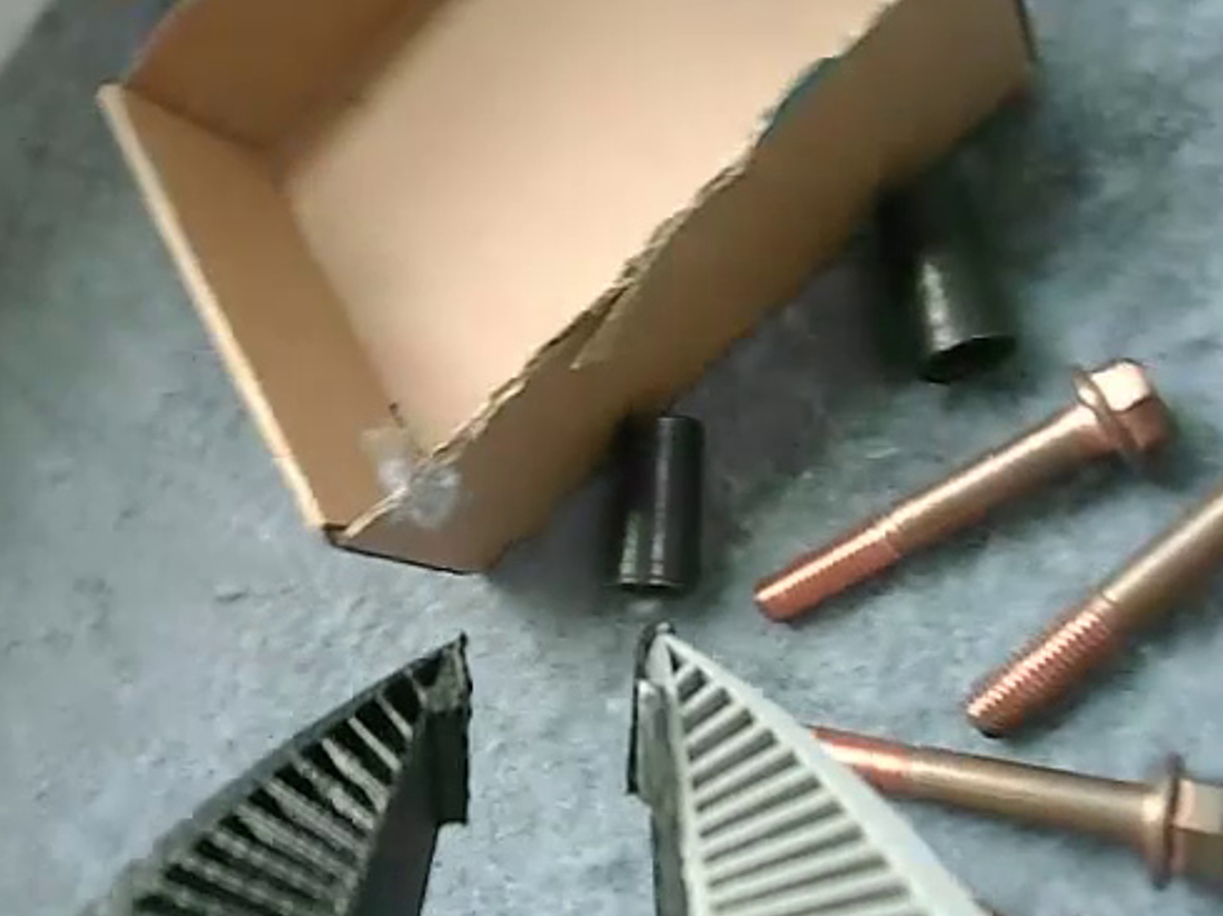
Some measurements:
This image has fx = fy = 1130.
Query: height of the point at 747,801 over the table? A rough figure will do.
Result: It's 114 millimetres up.
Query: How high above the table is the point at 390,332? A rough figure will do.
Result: It's 0 millimetres up.
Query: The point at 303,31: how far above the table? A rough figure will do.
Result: It's 17 millimetres up.
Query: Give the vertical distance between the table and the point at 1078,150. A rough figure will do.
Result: It's 0 millimetres up.
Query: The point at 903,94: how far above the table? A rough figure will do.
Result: Its height is 31 millimetres.
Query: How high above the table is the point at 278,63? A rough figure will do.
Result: It's 17 millimetres up.
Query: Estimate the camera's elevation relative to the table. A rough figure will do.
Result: It's 212 millimetres up.
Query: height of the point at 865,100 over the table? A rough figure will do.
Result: Its height is 37 millimetres.
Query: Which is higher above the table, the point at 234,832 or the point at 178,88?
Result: It's the point at 234,832.
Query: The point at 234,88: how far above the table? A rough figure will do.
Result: It's 23 millimetres up.
